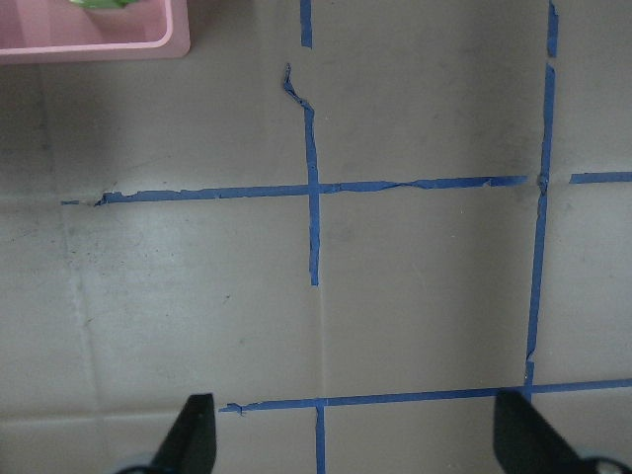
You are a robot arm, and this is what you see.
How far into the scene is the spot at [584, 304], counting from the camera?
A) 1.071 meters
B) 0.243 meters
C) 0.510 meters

C

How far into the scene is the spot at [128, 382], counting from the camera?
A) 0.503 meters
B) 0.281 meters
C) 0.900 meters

A

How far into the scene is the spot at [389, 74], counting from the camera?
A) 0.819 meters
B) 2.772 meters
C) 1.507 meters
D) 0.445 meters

D

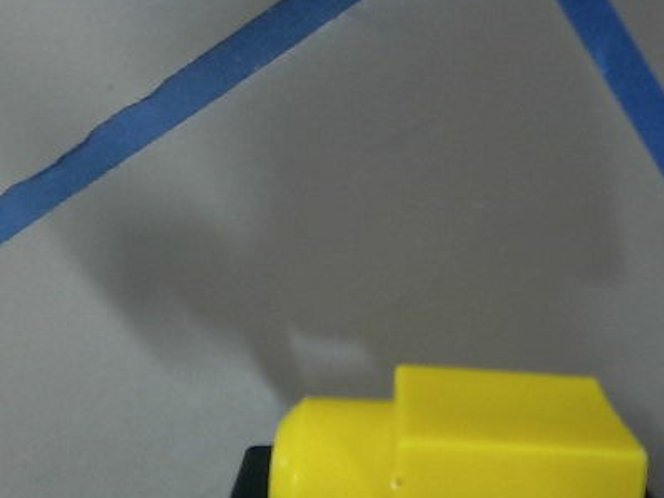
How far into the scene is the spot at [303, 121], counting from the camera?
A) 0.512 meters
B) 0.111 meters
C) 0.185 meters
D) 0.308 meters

C

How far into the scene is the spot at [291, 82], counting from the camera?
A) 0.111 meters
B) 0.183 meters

B

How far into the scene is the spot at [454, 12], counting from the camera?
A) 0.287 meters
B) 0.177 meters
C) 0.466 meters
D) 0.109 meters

B

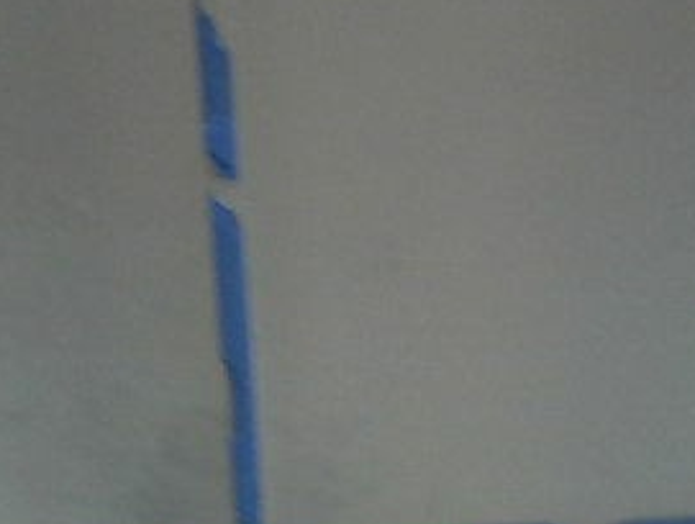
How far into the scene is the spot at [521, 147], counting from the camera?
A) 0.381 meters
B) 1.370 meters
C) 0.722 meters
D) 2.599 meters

A

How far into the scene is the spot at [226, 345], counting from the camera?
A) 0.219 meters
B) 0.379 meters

B

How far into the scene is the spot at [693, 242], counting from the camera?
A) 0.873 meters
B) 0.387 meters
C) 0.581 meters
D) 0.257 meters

B

